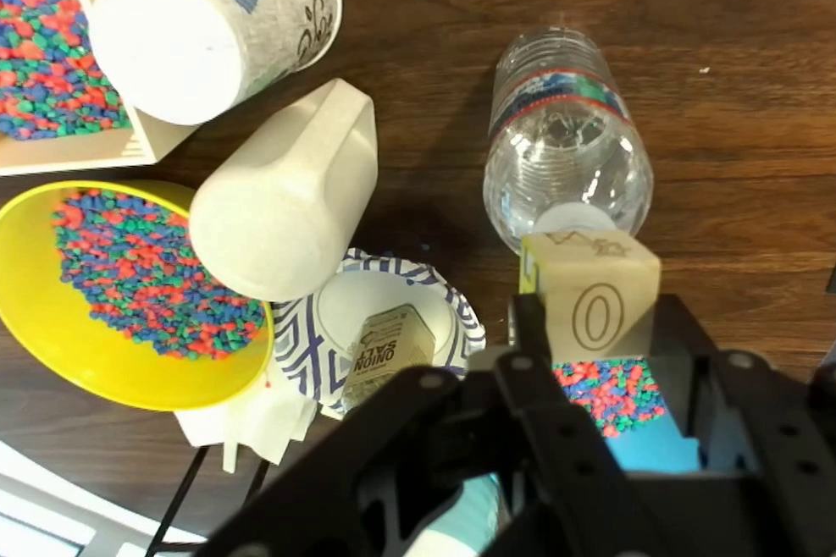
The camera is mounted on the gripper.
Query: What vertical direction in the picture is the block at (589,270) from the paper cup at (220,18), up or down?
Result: down
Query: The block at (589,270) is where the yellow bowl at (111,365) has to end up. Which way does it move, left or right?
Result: right
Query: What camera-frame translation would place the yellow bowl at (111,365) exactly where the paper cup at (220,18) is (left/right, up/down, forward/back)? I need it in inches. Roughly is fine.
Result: right by 6 inches, up by 7 inches, back by 8 inches
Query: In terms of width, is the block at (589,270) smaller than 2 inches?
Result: yes
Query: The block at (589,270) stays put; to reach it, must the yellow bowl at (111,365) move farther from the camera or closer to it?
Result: closer
